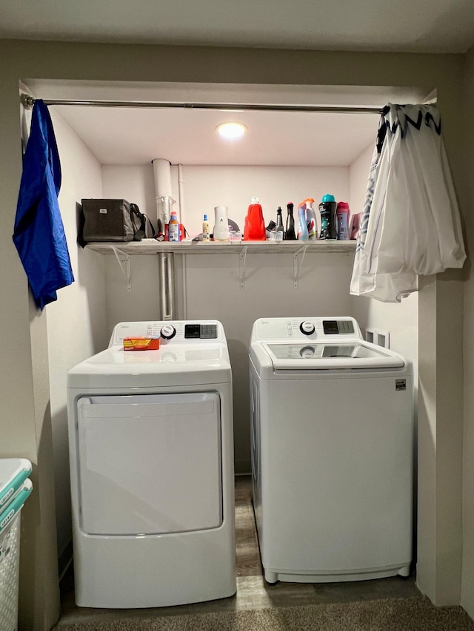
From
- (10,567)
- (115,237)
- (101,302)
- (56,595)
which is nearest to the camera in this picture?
(10,567)

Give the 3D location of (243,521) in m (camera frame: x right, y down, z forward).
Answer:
(0.04, 1.25, 2.05)

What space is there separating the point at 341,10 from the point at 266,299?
5.69 feet

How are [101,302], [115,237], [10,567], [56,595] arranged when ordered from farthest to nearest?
1. [101,302]
2. [115,237]
3. [56,595]
4. [10,567]

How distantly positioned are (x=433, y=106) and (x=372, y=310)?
1247 mm

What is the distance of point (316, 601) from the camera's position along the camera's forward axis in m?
1.50

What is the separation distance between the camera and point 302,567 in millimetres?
1549

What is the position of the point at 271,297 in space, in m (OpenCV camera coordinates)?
(0.27, -0.14, 2.63)

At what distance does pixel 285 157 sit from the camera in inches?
97.0

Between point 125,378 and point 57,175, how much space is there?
0.92m

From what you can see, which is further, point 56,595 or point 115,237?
point 115,237

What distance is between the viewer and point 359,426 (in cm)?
151

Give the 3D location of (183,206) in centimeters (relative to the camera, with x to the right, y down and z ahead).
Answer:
(-40, -82, 255)

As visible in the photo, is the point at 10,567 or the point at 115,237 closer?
the point at 10,567

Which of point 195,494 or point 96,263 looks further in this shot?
point 96,263

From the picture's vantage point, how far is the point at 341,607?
1.47 m

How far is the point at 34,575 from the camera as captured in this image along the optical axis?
1343mm

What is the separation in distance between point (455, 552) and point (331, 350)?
103cm

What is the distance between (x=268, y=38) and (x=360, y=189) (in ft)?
4.60

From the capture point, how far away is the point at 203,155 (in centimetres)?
240

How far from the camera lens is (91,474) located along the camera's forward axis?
54.9 inches

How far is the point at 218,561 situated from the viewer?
1.46 metres

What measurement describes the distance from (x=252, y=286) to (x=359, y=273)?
1.19m
